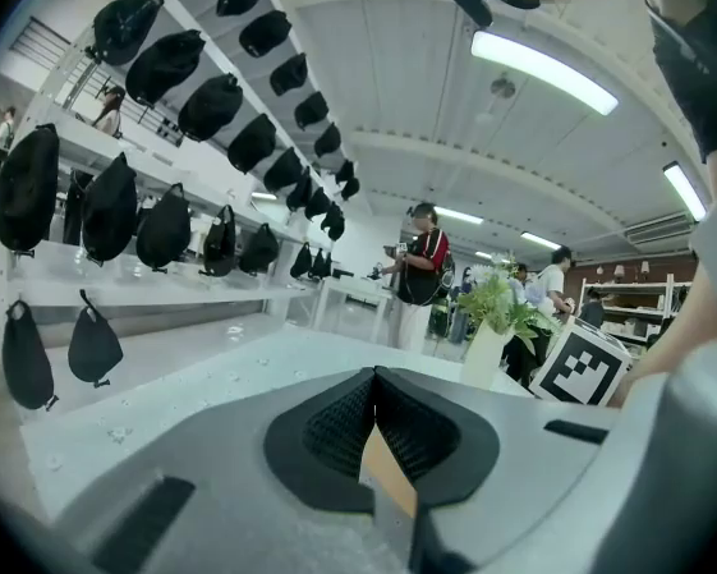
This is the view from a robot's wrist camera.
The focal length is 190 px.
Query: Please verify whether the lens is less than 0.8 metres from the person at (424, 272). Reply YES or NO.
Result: NO
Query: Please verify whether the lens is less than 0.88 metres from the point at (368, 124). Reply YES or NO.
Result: NO
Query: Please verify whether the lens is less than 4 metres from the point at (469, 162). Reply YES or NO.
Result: YES
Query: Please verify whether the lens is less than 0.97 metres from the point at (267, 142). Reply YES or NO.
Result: YES
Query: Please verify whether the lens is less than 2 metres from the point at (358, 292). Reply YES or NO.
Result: YES
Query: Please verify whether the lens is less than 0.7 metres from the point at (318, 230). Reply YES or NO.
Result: NO
